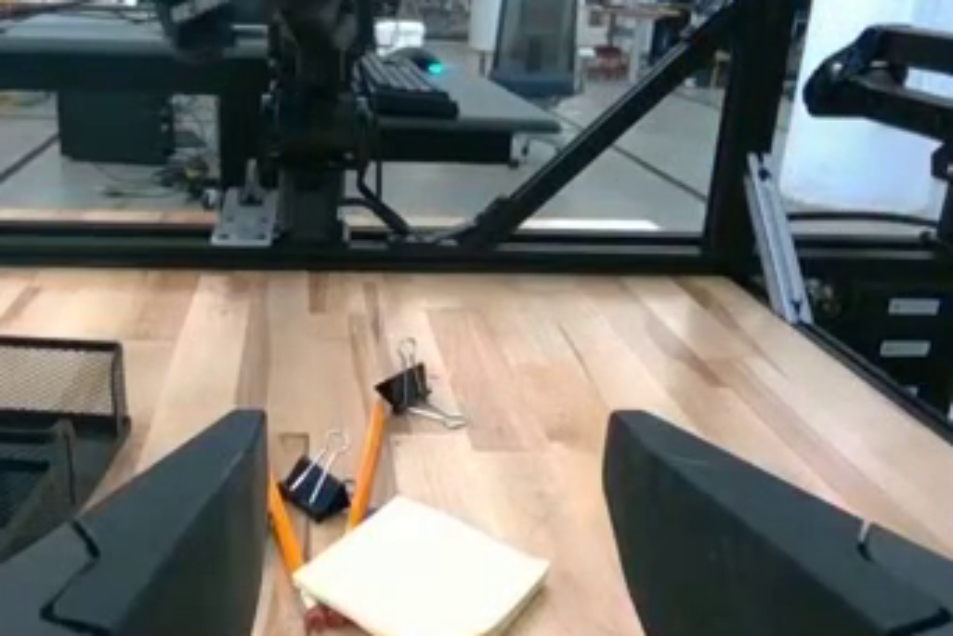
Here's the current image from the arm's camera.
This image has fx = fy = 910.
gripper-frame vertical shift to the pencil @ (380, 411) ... 18 centimetres down
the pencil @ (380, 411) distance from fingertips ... 40 centimetres
